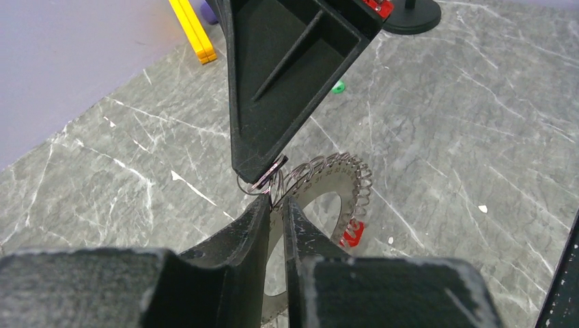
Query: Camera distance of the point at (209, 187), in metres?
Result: Roughly 0.396 metres.
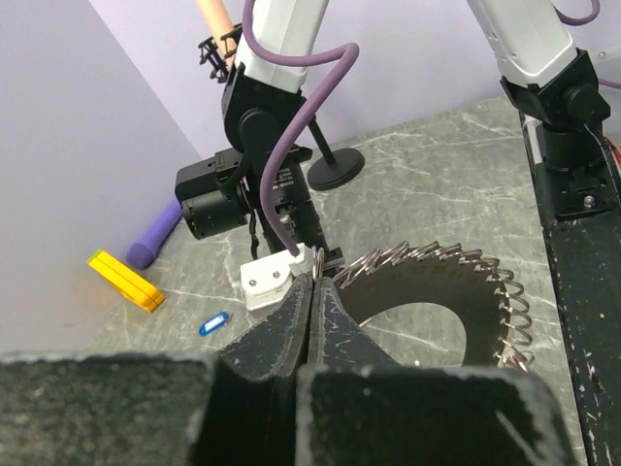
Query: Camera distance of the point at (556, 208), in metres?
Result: Roughly 0.457 metres.
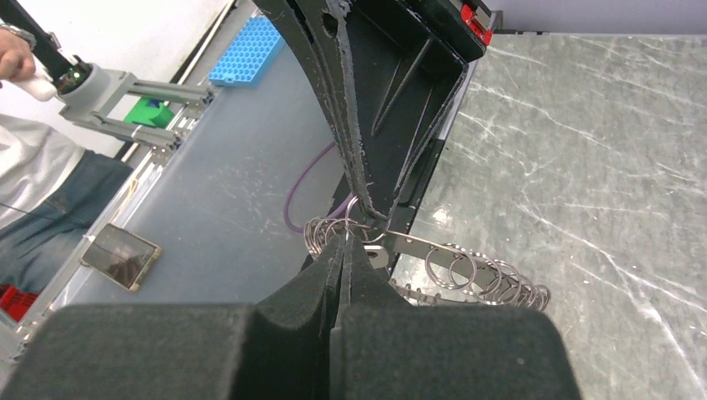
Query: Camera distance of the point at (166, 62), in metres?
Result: Roughly 2.387 metres.
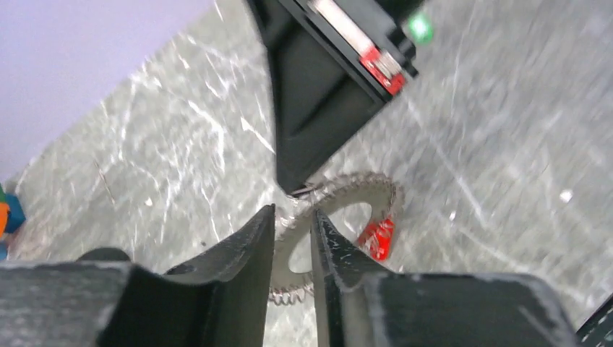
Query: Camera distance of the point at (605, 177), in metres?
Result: Roughly 0.301 metres.
